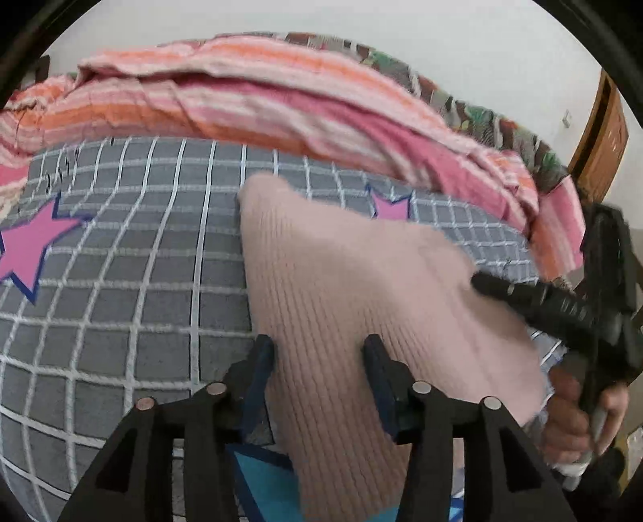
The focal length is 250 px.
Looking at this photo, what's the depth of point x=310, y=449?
0.090 metres
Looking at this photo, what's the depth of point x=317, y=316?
0.132 metres
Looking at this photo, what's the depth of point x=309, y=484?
0.081 metres
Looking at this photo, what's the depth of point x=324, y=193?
0.302 metres
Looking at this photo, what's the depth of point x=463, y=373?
0.119 metres
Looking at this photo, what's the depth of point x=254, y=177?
0.237 metres
